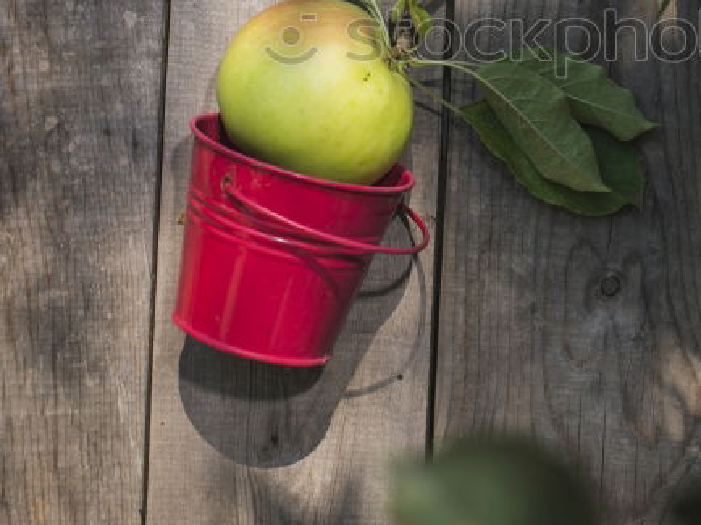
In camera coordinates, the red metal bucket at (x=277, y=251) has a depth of 585 mm.
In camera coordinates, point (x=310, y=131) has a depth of 577 mm.
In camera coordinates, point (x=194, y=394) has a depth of 645 mm.
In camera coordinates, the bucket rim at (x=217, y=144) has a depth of 583 mm.
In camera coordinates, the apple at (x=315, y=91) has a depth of 577 mm.
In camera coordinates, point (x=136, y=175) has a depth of 647 mm.
